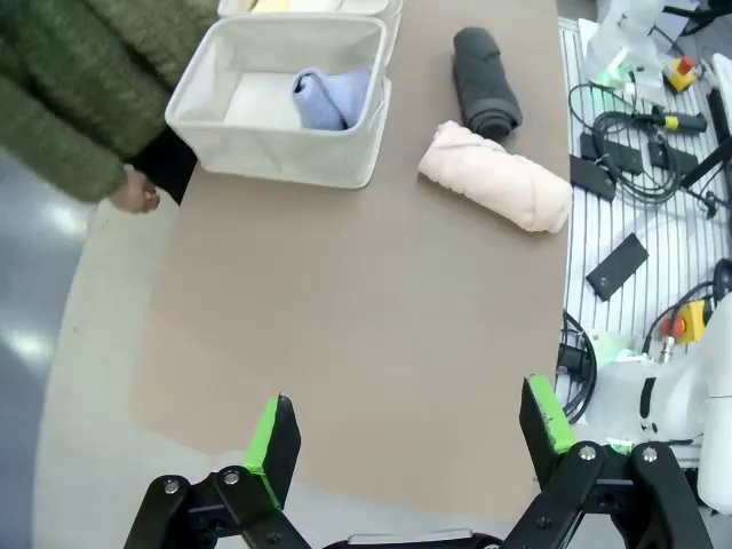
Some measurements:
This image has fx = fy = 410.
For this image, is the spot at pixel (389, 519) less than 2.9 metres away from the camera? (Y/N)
Y

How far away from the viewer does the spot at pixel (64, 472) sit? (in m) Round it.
The depth is 1.33 metres.

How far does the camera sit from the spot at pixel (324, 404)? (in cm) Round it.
It's about 53 centimetres away.

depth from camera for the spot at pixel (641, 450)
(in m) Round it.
Looks like 0.09 metres.

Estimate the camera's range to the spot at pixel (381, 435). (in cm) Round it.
Somewhere near 51 centimetres.

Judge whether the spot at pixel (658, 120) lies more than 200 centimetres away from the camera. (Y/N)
N

